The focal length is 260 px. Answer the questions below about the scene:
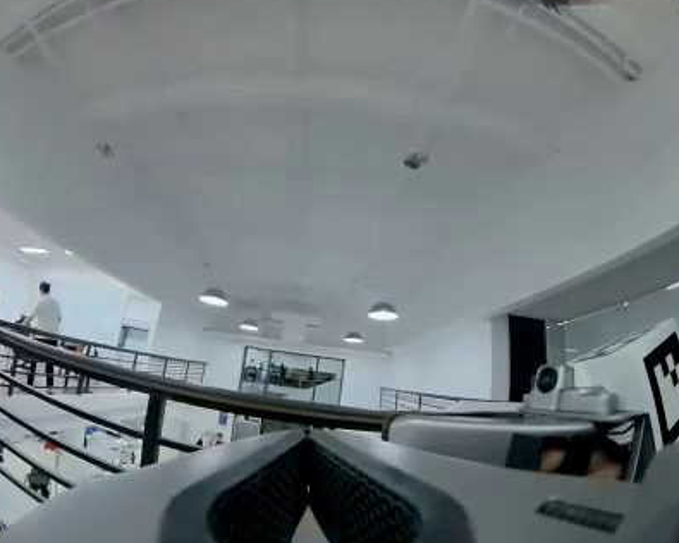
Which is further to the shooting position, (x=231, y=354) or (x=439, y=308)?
(x=231, y=354)

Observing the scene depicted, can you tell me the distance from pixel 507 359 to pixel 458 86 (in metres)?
3.81

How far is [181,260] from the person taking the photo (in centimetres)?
505.2

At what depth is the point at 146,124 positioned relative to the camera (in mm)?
2528

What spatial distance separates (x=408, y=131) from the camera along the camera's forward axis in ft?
8.98

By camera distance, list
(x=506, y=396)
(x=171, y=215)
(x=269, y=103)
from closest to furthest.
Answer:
1. (x=269, y=103)
2. (x=506, y=396)
3. (x=171, y=215)

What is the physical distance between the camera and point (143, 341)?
190.18 inches

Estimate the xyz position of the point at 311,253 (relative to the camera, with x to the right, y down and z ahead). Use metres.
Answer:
(-0.548, -0.370, 5.217)

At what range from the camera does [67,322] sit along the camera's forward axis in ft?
12.79

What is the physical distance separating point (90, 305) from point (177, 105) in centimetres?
493.4

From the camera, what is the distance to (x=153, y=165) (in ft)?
10.31

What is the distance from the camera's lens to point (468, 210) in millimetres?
3779

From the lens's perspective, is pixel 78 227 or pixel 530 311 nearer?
pixel 78 227

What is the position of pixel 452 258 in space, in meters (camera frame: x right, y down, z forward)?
(2.031, -0.257, 4.557)

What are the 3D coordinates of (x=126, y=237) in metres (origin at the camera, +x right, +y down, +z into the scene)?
(-3.404, -0.647, 3.418)

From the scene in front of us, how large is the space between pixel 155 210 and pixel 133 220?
570mm

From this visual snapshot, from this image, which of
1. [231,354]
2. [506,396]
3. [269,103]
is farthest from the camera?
[231,354]

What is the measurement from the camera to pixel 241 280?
6.41 m

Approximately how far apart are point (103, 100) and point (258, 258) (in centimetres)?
399.2

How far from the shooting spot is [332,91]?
2384mm

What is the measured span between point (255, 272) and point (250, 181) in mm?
2940

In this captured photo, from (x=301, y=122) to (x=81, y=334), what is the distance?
5.99 meters

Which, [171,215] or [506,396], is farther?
[171,215]
